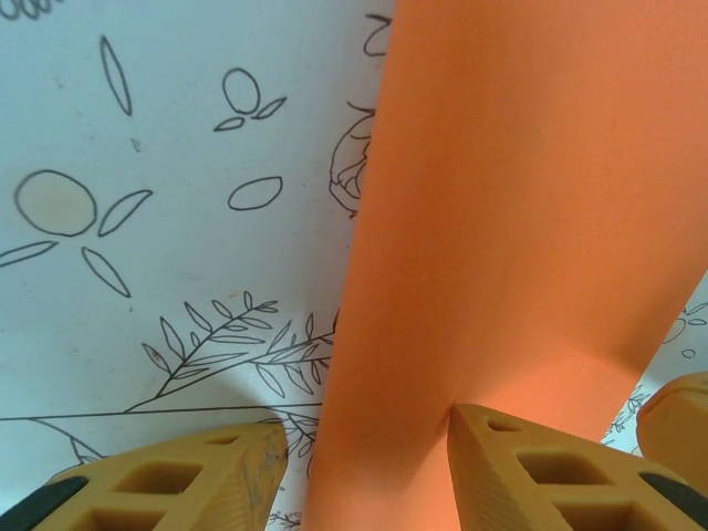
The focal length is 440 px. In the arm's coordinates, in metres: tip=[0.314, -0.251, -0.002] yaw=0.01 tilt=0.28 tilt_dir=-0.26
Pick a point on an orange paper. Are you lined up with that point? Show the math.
Orange paper: pixel (529, 253)
Going straight down, the gripper lands at: (358, 427)
Gap right in the image ≈ 0.033 m
Gap up in the image ≈ 0.038 m
Image right, in the arm's axes = (cos(yaw), sin(yaw)) = (cos(0.01), sin(0.01)) = (1.000, 0.010)
Image up, in the arm's axes = (-sin(yaw), cos(yaw)) = (-0.010, 1.000)
Move = gap right × image right + gap up × image up = 0.033 × (1.000, 0.010) + 0.038 × (-0.010, 1.000) = (0.033, 0.038) m
Goal = tip + move = (0.314, -0.251) + (0.033, 0.038) = (0.347, -0.213) m
Length of the move = √(0.033² + 0.038²) = 0.050 m
Lined up (within 0.02 m)? 0.050 ≥ 0.02, so no
